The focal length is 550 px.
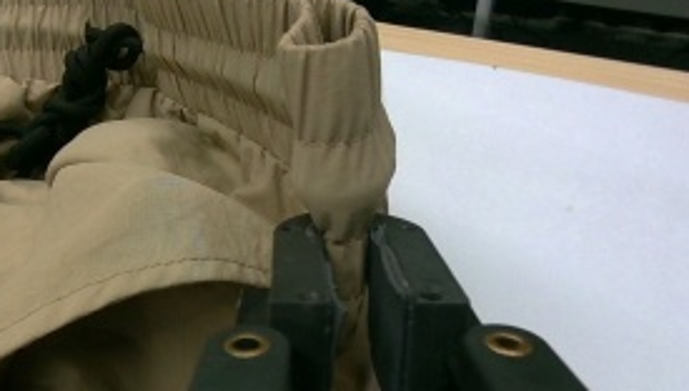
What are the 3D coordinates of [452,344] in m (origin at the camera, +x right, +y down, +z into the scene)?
(0.014, 0.020, 0.075)

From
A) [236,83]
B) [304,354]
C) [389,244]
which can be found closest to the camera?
[304,354]

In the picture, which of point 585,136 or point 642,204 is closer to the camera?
point 642,204

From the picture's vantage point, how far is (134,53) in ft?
0.708

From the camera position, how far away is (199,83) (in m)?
0.203

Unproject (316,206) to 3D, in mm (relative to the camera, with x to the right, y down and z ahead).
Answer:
(-5, 2, 101)

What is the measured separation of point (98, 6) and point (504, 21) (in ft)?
6.308

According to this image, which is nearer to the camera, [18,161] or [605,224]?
[18,161]

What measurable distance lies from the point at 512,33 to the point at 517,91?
1.697 metres

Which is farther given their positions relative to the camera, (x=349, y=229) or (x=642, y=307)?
(x=642, y=307)

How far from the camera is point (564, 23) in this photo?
1974mm

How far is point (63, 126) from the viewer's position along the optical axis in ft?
0.692

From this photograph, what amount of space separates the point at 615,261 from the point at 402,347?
0.605 feet

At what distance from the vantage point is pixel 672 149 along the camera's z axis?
0.293m

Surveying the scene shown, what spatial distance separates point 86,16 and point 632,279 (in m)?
0.253

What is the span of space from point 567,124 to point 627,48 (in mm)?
1749

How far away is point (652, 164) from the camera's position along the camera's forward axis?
283 millimetres

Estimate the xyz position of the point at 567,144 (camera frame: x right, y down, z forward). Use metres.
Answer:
(0.115, -0.026, 0.296)

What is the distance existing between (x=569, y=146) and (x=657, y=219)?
0.060 m

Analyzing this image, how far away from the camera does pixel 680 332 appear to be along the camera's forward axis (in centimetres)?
20.4

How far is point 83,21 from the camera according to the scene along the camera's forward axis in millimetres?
233

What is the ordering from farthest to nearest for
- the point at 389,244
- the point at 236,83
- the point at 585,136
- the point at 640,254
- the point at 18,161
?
the point at 585,136 > the point at 640,254 > the point at 18,161 > the point at 236,83 > the point at 389,244

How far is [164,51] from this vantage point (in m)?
0.214
